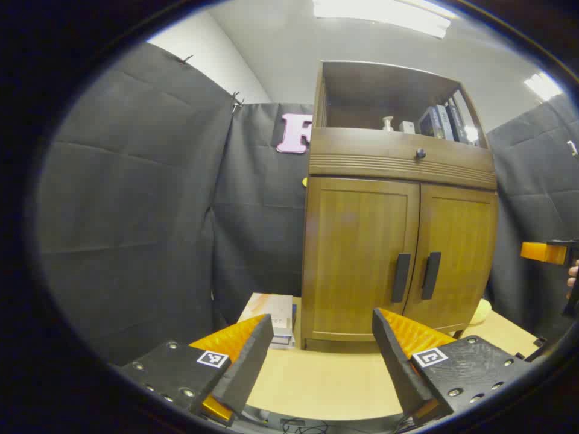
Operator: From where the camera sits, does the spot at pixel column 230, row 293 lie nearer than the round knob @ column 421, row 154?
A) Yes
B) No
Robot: B
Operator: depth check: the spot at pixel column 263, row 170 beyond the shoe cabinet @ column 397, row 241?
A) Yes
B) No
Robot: A
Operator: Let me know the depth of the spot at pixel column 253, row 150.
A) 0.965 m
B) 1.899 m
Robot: A
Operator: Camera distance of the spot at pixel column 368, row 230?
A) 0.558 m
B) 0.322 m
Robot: B
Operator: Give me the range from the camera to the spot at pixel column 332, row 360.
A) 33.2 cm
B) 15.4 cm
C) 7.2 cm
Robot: A
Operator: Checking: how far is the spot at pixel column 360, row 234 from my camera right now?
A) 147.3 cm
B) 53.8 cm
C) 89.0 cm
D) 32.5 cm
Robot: D
